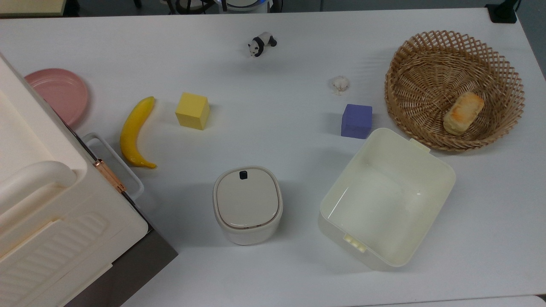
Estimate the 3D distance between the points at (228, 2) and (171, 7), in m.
0.100
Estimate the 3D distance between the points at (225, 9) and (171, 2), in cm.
9.3
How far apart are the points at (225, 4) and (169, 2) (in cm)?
9.8
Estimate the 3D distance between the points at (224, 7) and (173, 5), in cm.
8.9
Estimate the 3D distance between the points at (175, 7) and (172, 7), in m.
0.018
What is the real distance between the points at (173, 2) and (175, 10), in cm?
1.4
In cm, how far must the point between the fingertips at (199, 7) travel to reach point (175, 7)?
4.2
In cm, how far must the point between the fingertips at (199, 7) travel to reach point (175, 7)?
4.2
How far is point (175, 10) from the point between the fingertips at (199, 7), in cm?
4.3
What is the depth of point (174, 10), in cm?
67.7
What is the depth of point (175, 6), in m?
0.685
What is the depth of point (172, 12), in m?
0.681
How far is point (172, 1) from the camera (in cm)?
66.7
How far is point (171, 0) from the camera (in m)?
0.658
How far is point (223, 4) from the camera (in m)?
0.669
